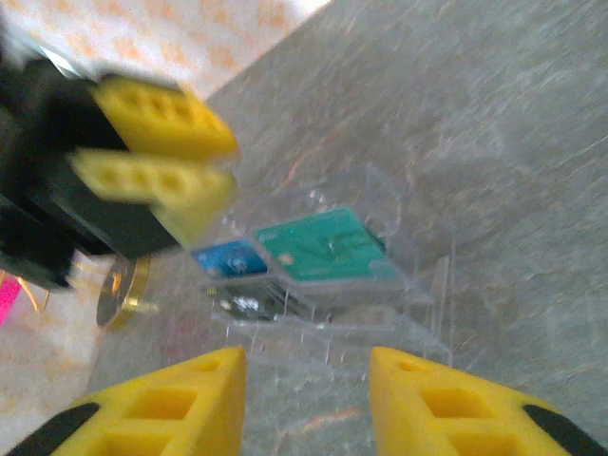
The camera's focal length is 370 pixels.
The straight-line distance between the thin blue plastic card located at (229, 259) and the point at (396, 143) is 173 millimeters.
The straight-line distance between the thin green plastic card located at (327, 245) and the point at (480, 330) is 103 millimeters.
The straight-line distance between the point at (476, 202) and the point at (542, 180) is 41 millimeters.
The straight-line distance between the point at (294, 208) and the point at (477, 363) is 235 millimeters.
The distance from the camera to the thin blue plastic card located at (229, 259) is 292 millimeters.
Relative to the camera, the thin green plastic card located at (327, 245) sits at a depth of 222 millimeters.
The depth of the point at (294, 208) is 395 millimeters.
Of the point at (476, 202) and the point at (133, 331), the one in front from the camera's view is the point at (476, 202).
